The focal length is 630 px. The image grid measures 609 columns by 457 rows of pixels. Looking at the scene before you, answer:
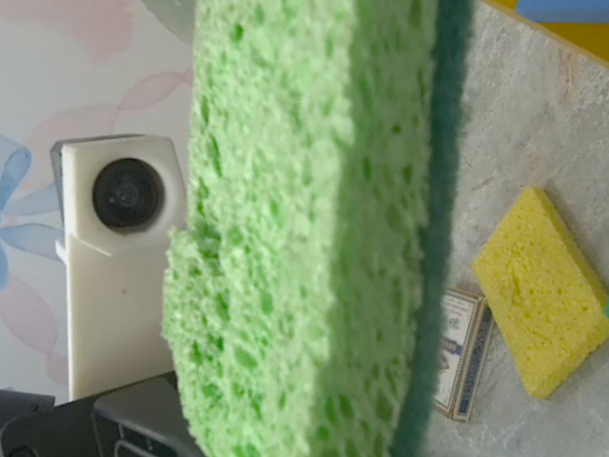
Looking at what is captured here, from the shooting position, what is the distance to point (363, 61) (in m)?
0.08

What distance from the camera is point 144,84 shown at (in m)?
0.61

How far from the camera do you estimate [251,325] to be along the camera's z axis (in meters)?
0.10

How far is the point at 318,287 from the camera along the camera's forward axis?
0.08m

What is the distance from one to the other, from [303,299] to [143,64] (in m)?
0.56

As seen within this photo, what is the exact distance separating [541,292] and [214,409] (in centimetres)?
33.7

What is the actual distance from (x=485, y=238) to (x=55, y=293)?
41.2 centimetres

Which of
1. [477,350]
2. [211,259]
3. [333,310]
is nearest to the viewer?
[333,310]

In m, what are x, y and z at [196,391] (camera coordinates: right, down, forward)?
(-0.020, 0.030, 0.120)

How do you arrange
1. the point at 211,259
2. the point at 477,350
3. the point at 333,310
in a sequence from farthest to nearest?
the point at 477,350
the point at 211,259
the point at 333,310

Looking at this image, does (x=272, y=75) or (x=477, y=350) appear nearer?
(x=272, y=75)

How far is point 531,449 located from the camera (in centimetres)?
39.6

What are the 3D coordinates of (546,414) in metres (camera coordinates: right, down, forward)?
(0.158, 0.115, 0.391)

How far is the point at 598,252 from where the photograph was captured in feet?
1.26

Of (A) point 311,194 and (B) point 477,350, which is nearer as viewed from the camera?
(A) point 311,194

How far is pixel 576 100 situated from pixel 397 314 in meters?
0.41

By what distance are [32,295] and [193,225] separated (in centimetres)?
55.5

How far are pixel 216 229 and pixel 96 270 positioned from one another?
94 mm

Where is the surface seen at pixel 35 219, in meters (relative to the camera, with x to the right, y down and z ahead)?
(-0.246, -0.005, 0.608)

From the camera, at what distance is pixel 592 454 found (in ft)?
1.15

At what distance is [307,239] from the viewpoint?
0.276ft

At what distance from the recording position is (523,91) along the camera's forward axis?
1.626 feet

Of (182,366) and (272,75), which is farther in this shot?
(182,366)
